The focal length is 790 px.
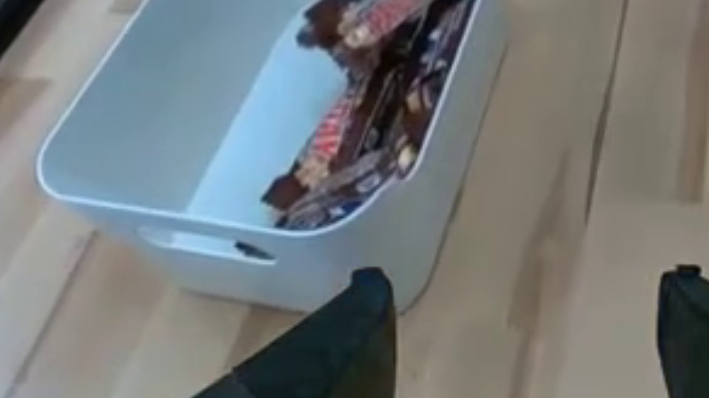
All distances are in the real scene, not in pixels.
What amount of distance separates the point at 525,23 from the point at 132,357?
23.7 centimetres

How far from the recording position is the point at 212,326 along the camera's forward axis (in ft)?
1.11

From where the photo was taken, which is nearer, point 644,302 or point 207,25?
point 644,302

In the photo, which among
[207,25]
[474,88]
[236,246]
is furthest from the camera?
[207,25]

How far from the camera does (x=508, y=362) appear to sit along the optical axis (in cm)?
28.8

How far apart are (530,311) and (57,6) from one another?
0.36 m

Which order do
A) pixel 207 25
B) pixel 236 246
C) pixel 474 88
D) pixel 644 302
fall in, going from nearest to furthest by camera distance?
pixel 644 302 < pixel 236 246 < pixel 474 88 < pixel 207 25

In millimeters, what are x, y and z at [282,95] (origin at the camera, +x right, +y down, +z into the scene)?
(-35, -52, 399)

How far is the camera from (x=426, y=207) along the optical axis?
0.29 metres

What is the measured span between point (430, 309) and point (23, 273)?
0.20m

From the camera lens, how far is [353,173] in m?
0.32

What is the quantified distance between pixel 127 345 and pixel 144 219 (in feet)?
0.29

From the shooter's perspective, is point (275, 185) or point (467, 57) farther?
point (275, 185)

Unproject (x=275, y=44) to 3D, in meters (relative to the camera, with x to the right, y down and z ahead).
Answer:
(-0.040, -0.081, 0.420)

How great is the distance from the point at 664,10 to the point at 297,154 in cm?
18.7

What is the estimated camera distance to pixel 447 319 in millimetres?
306

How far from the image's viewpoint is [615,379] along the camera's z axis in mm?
272

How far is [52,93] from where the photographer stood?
1.505 feet

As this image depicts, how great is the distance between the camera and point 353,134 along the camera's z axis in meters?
0.33

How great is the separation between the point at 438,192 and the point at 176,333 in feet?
0.41

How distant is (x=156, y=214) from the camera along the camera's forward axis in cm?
27.1

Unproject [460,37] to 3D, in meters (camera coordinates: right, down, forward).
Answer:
(0.046, -0.070, 0.339)

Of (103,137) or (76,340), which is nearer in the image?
(103,137)
